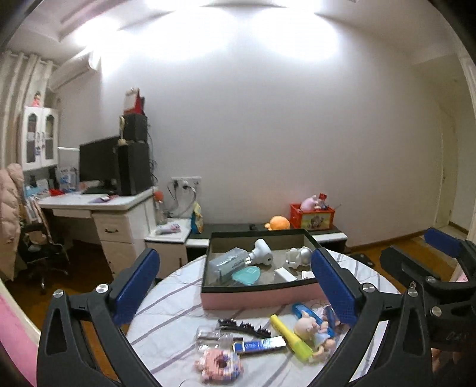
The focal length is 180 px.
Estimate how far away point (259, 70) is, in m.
1.238
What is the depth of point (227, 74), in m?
1.247
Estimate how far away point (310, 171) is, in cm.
143.0
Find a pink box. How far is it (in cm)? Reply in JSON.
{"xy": [259, 295], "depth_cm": 29.3}
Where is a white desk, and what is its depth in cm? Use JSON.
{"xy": [98, 205], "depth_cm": 92.8}
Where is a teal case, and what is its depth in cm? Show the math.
Location: (246, 274)
Endpoints: (231, 275), (260, 275)
Apparent size = 260 - 231 = 29 px
Physical size ≈ 5.8 cm
Depth = focal length × physical size / apparent size = 180 × 5.8 / 29 = 36.0 cm
